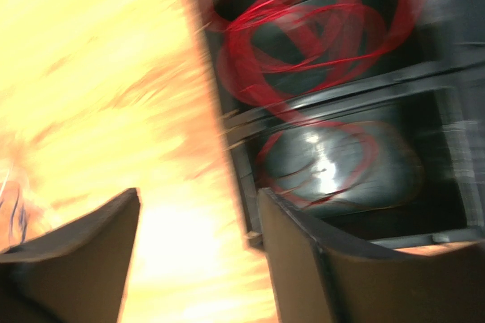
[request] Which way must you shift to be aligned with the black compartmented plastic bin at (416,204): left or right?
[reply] right
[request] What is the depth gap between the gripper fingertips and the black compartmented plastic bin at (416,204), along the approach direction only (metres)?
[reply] approximately 0.057 metres
